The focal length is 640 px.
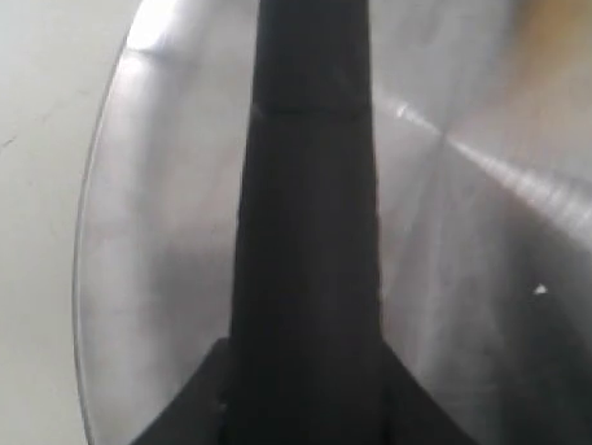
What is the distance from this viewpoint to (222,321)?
0.187m

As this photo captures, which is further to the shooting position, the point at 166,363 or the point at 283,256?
the point at 166,363

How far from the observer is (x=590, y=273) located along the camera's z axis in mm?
125

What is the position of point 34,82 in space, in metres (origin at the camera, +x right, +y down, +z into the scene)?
(-0.127, -0.068, 0.310)

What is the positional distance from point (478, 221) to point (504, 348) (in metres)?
0.028

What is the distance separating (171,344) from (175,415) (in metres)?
0.112

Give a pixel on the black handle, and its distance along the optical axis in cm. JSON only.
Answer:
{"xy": [312, 178], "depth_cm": 8.6}

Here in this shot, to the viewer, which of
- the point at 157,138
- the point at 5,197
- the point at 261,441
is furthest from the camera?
the point at 5,197

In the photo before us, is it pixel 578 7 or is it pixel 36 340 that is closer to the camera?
pixel 578 7

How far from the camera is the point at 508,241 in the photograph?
0.137m

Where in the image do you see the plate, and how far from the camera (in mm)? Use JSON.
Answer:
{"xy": [143, 244], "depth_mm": 208}

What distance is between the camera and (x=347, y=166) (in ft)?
0.288

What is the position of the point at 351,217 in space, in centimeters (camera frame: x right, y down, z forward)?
(0.8, -0.1, 8.6)

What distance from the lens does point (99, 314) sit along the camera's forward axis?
20.5cm

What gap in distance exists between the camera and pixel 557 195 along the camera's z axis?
0.132 meters

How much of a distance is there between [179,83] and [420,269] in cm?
11.5

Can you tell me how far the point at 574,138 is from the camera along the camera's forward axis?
5.20 inches

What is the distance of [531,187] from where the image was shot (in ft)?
0.446

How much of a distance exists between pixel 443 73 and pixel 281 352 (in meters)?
0.101
